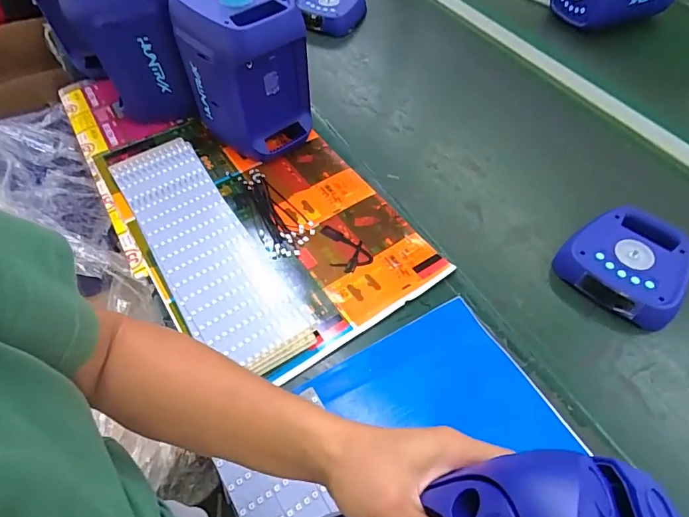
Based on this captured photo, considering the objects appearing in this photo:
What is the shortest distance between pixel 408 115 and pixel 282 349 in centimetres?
55.7

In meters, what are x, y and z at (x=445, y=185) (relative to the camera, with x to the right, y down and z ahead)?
(0.171, -0.124, 0.734)

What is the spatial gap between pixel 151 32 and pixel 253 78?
0.173 m

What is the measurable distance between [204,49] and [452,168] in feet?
1.413

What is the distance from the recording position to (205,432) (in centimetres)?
30.3

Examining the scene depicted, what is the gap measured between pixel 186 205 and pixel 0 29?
1.187 m

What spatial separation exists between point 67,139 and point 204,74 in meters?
0.732

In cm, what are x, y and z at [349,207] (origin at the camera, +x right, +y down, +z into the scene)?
(0.7, -8.2, 69.6)

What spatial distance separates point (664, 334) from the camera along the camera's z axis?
56.4 centimetres

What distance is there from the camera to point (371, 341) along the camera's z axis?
1.846 feet

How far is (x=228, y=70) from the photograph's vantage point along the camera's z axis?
60.9 cm

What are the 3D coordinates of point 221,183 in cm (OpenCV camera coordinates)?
(-20.6, -12.5, 73.0)

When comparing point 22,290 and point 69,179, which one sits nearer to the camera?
point 22,290

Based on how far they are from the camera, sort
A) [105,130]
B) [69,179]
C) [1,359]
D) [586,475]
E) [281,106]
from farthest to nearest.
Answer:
[69,179] → [105,130] → [281,106] → [1,359] → [586,475]

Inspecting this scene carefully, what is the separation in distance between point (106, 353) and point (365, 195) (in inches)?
18.69

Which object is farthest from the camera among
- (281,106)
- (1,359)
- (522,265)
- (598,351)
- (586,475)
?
(281,106)

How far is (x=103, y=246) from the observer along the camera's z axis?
0.942 meters

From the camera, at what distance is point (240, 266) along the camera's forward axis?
0.629m

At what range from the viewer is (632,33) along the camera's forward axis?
0.974m

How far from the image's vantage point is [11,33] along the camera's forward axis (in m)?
1.346

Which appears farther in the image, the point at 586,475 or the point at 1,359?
the point at 1,359

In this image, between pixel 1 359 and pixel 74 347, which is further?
pixel 74 347

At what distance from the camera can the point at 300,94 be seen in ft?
2.325
